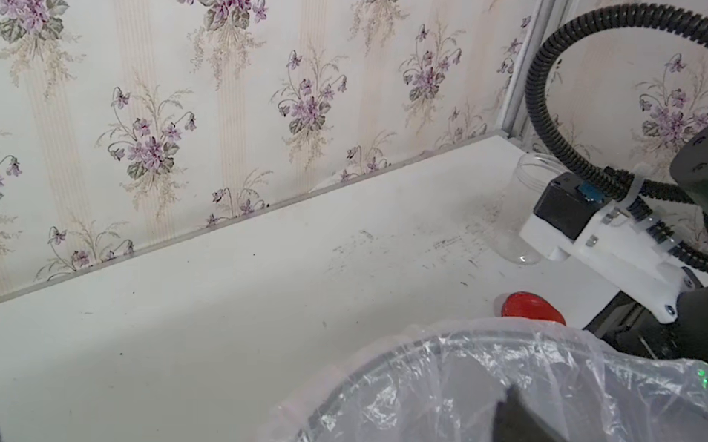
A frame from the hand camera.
Quick sanity check: pixel (265, 8) more than 100cm out from the camera?
a: No b: Yes
Answer:
a
Quick sanity check: pixel (651, 248) more than 20cm out from the camera?
a: Yes b: No
Answer:
a
Quick sanity check: pixel (225, 279) more than 80cm out from the camera?
a: Yes b: No
Answer:
b
Quick sanity check: pixel (99, 96) more than 110cm out from the camera?
a: Yes b: No
Answer:
b
